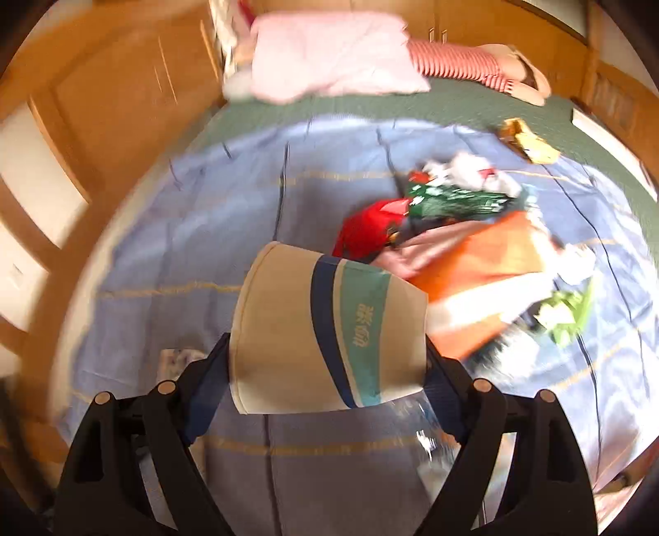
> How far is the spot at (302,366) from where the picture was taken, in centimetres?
Close to 9.1 centimetres.
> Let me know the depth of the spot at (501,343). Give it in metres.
0.154 metres, roughly.
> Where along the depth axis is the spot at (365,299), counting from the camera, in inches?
About 3.9 inches.
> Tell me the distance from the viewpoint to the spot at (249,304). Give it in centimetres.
The camera is 9.9 centimetres from the spot at (249,304).
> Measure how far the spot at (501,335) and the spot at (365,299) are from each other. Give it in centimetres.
approx 13.6 centimetres
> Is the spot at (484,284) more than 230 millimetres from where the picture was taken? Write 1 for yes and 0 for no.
0
